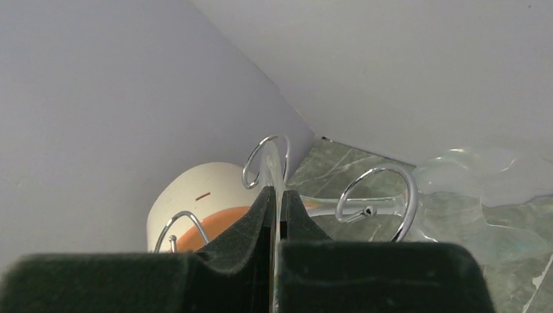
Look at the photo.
Measured from the camera, the surface at (211, 148) is 69.5 cm away.
Comparing the surface at (230, 45) and the surface at (119, 304), the smaller distance from the camera belongs to the surface at (119, 304).
The distance from the camera to the surface at (247, 16) is 51.5 cm.
In terms of distance to the camera, between the surface at (98, 48) and the surface at (238, 192) the larger belongs to the surface at (98, 48).
